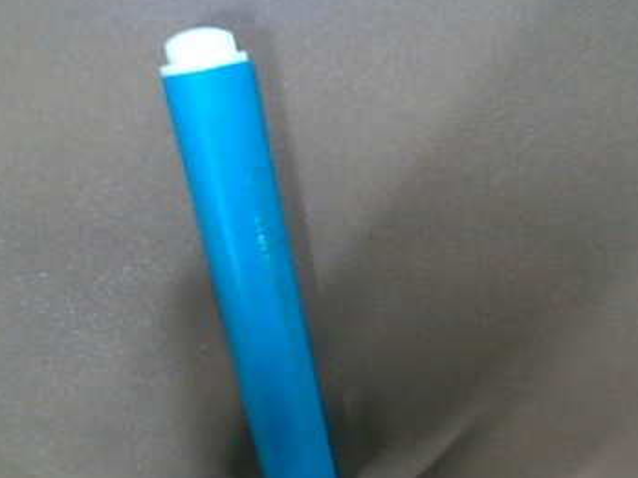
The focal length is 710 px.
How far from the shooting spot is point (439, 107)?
0.443 feet

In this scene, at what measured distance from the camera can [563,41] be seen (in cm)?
13.1

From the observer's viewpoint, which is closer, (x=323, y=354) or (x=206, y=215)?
(x=206, y=215)

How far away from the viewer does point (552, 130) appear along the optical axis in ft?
0.442

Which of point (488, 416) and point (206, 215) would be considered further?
point (488, 416)

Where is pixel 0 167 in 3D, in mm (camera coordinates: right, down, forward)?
(-61, -13, 140)

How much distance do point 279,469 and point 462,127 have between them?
0.249 feet

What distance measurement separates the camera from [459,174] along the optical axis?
13.8 centimetres

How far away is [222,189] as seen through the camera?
4.89 inches

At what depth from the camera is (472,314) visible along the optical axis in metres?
0.144

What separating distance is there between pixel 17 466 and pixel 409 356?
9.1 cm

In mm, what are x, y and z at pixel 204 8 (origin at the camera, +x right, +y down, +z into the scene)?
(-20, -41, 132)

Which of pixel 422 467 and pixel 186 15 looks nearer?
pixel 186 15

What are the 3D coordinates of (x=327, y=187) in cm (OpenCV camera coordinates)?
(0.2, -1.0, 13.9)

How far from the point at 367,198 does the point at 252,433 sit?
0.171 ft

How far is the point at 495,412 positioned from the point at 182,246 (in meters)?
0.075

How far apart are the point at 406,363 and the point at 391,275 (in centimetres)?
1.9

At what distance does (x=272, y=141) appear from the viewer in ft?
0.449

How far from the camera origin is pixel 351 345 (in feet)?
0.480

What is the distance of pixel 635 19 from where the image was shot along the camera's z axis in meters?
0.129

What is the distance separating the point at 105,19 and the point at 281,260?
53 millimetres
